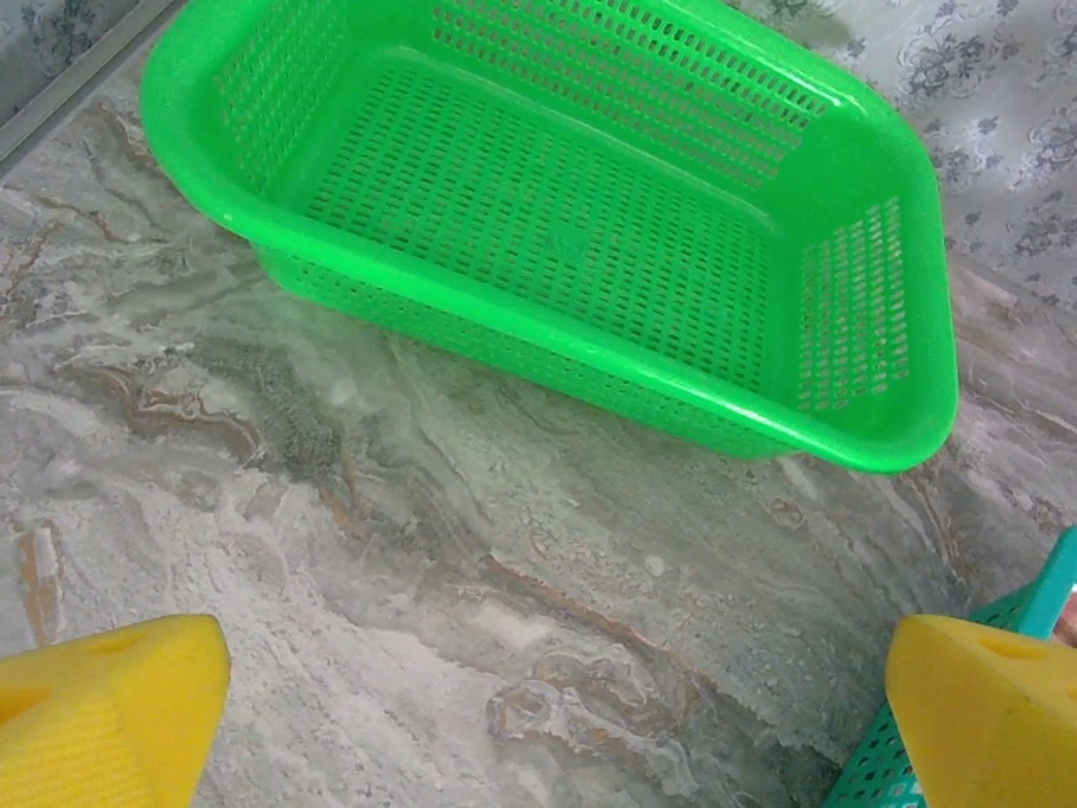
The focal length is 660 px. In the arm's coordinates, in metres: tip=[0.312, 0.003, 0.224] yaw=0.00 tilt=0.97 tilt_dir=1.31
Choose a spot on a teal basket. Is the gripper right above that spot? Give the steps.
Teal basket: pixel (855, 785)
Spot straight below the gripper: (382, 711)
Error right in the picture ≈ 0.218 m
Error up in the picture ≈ -0.030 m
Picture right, in the arm's axes = (cos(yaw), sin(yaw)) = (cos(0.00), sin(0.00)) = (1.000, 0.000)
Picture up, in the arm's axes = (-sin(yaw), cos(yaw)) = (0.000, 1.000)
Move = error right * picture right + error up * picture up = 0.218 * (1.000, 0.000) + (-0.030) * (0.000, 1.000) = (0.218, -0.030) m
Goal = tip + move = (0.312, 0.003) + (0.218, -0.030) = (0.530, -0.027) m
Length of the move = sqrt(0.218^2 + (-0.030)^2) = 0.220 m
Lined up (within 0.02 m)? 0.220 >= 0.02, so no
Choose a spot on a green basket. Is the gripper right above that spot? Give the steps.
Green basket: pixel (556, 221)
Spot straight below the gripper: (382, 711)
Error right in the picture ≈ 0.071 m
Error up in the picture ≈ 0.268 m
Picture right, in the arm's axes = (cos(yaw), sin(yaw)) = (cos(0.00), sin(0.00)) = (1.000, 0.000)
Picture up, in the arm's axes = (-sin(yaw), cos(yaw)) = (0.000, 1.000)
Move = error right * picture right + error up * picture up = 0.071 * (1.000, 0.000) + 0.268 * (0.000, 1.000) = (0.071, 0.268) m
Goal = tip + move = (0.312, 0.003) + (0.071, 0.268) = (0.383, 0.271) m
Length of the move = sqrt(0.071^2 + 0.268^2) = 0.277 m
Lined up (within 0.02 m)? 0.277 >= 0.02, so no
